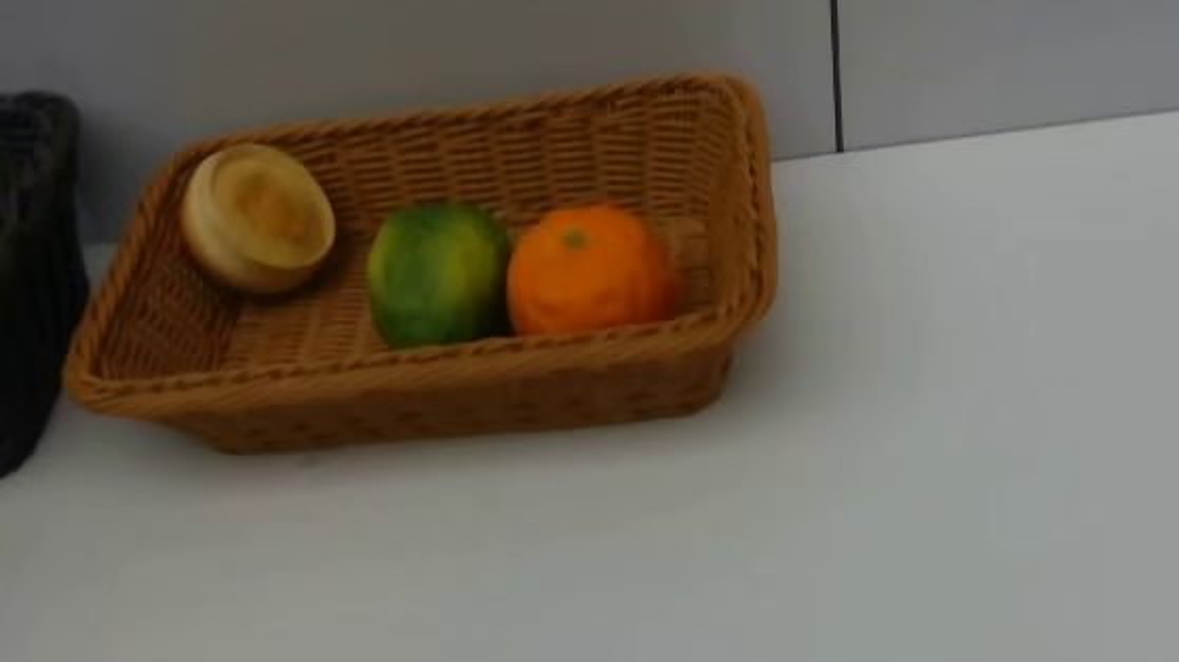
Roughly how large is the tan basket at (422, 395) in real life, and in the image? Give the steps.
True size ≈ 30.2 cm
Opposite edges: (88, 309), (775, 235)
Size in the image = √((775 - 88)² + (309 - 235)²) = 691 px
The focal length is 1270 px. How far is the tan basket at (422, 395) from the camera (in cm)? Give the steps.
Depth = focal length × true size / size in the image = 1270 × 30.2 / 691 = 55.5 cm
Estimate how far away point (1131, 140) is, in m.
0.648
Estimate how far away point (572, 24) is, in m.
0.623
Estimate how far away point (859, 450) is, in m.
0.528
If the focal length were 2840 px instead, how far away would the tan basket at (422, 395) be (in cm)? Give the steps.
Depth = focal length × true size / size in the image = 2840 × 30.2 / 691 = 124.1 cm
